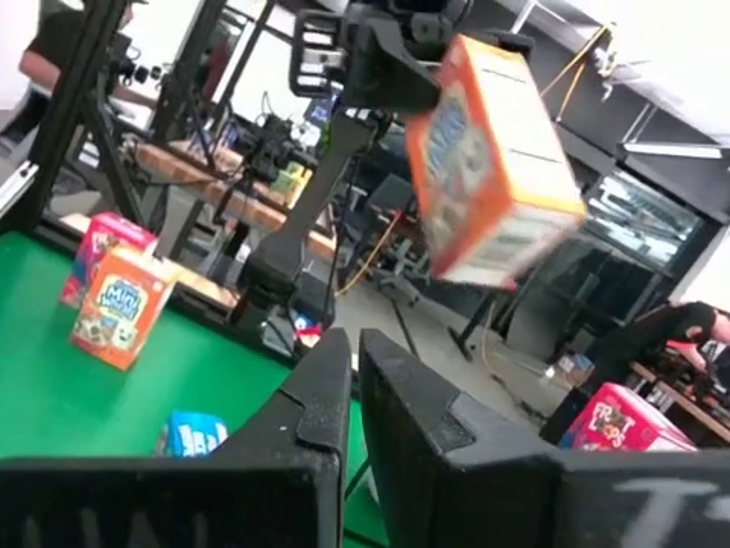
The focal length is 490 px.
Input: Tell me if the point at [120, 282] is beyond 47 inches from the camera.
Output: no
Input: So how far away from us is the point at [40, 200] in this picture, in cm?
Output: roughly 69.3 centimeters
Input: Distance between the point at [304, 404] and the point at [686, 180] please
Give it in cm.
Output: roughly 508.2 centimeters
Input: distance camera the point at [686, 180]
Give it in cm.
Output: roughly 433.1 centimeters
